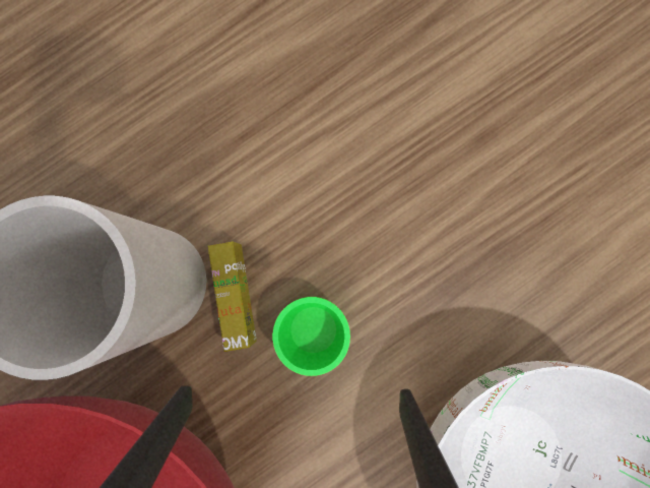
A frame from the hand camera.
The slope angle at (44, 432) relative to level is 62°.
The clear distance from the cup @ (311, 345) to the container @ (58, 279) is 2.2 in.
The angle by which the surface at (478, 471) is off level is 0°.
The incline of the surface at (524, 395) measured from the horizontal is 38°.
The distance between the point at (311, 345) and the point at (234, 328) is 2.2 in.
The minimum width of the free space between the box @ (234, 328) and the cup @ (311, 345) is 0.7 in.
